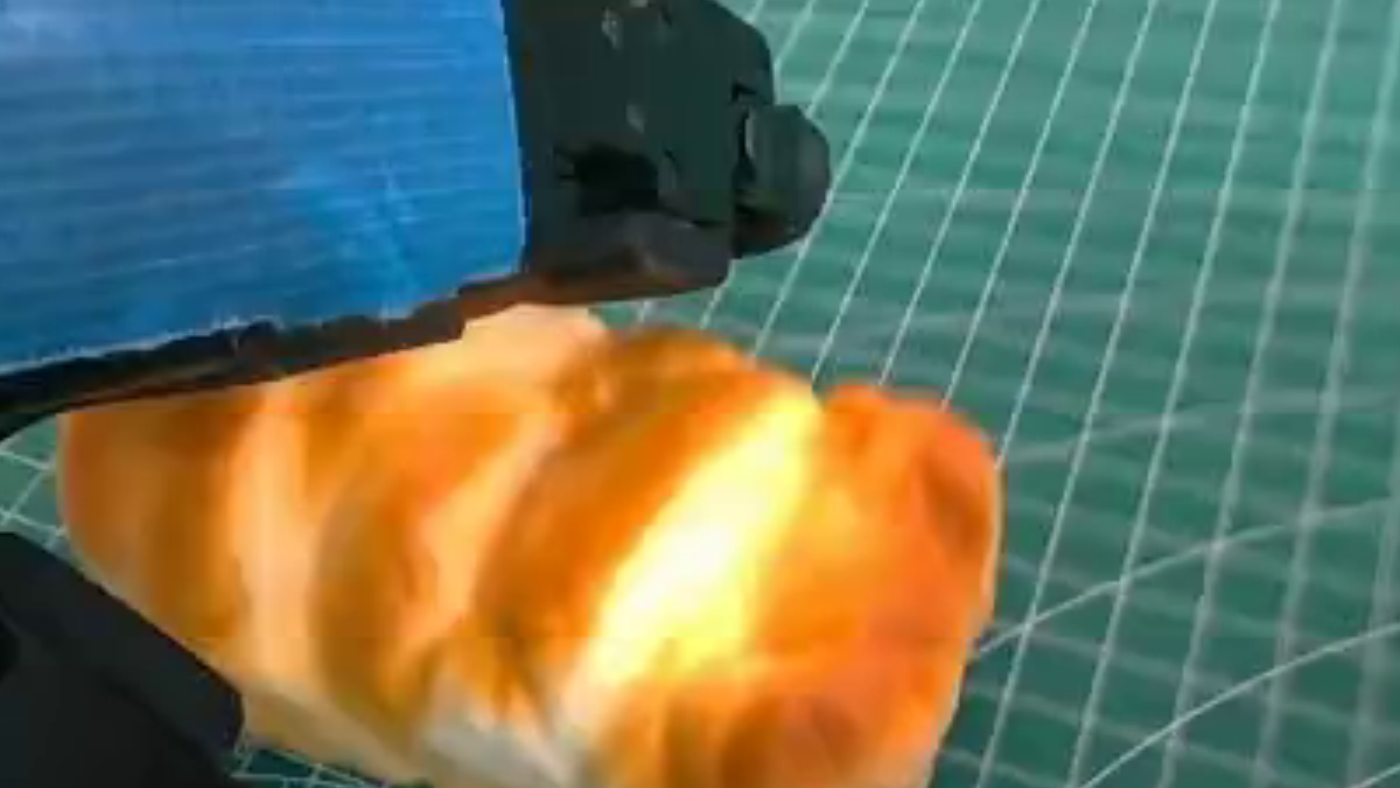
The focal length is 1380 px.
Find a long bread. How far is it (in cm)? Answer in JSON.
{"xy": [551, 583], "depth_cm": 14.0}
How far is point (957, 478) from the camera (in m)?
0.148
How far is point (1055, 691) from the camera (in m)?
0.166
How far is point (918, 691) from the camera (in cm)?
13.5
